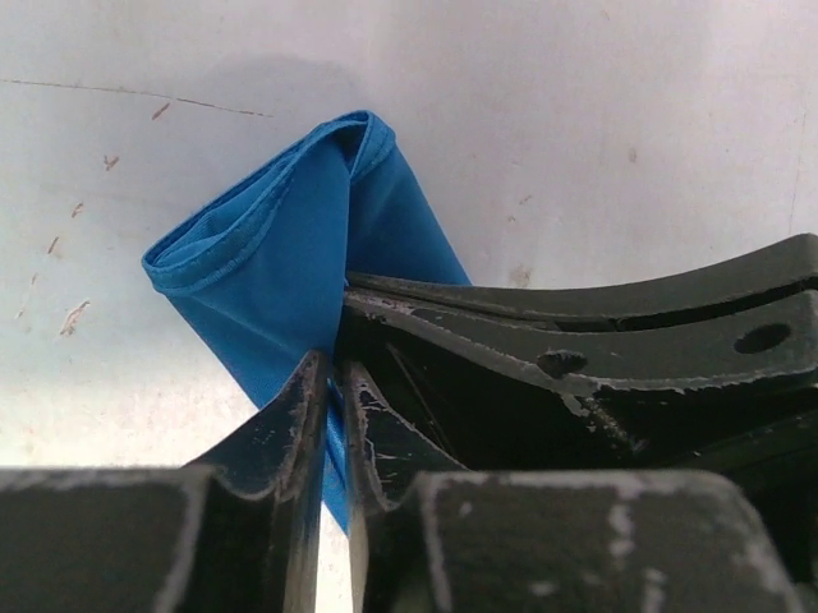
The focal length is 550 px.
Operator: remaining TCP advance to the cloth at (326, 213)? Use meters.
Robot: about 0.026m
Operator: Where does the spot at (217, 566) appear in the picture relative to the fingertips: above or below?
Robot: below
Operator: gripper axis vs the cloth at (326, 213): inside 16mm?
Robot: no
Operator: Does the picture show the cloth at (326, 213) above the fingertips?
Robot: yes
